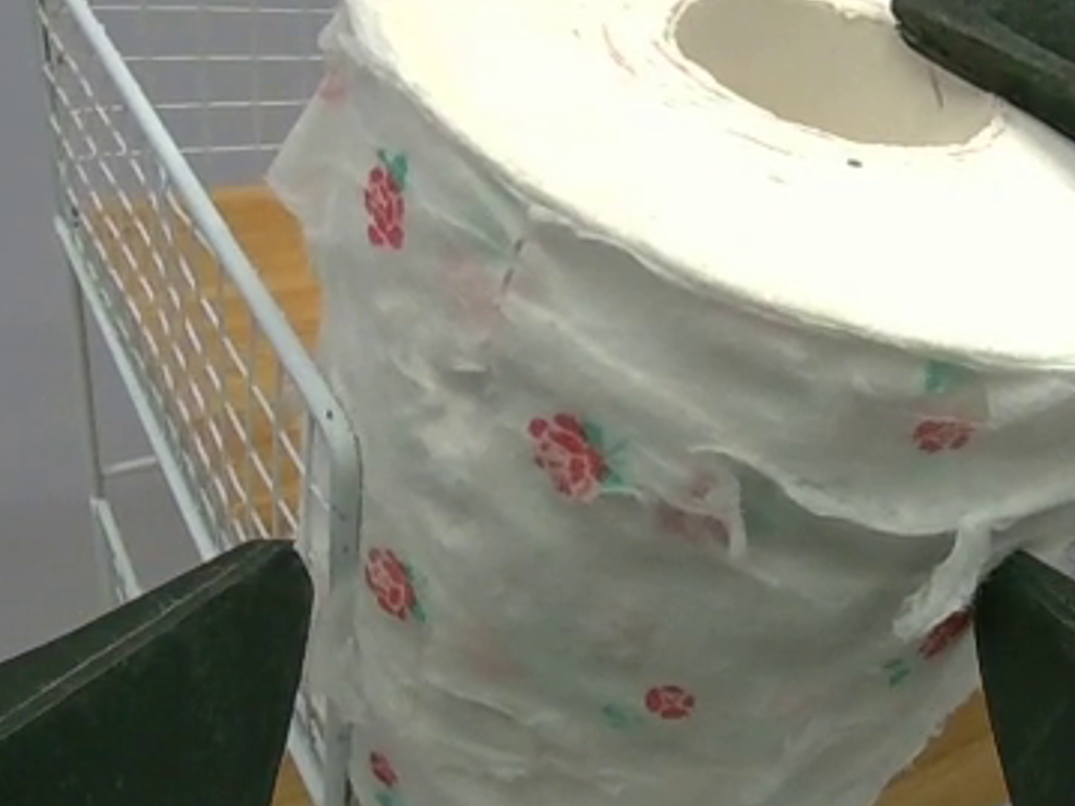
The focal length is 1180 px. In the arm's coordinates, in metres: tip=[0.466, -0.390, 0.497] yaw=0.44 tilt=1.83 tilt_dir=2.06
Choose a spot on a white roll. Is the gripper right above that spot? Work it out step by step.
White roll: pixel (738, 331)
Spot straight below the gripper: (625, 581)
Error right in the image ~ 0.001 m
Error up in the image ~ -0.022 m (as if seen from straight overhead; perspective puts the point's pixel above the landing spot)
Image right, in the arm's axes = (cos(yaw), sin(yaw)) = (cos(0.44), sin(0.44)) = (0.905, 0.426)
Image up, in the arm's axes = (-sin(yaw), cos(yaw)) = (-0.426, 0.905)
Move = error right * image right + error up * image up = 0.001 * (0.905, 0.426) + (-0.022) * (-0.426, 0.905) = (0.010, -0.019) m
New position = tip + move = (0.466, -0.390) + (0.010, -0.019) = (0.476, -0.409) m
Length of the move = sqrt(0.010**2 + (-0.019)**2) = 0.021 m
Lined up (within 0.02 m)? 0.021 >= 0.02, so no
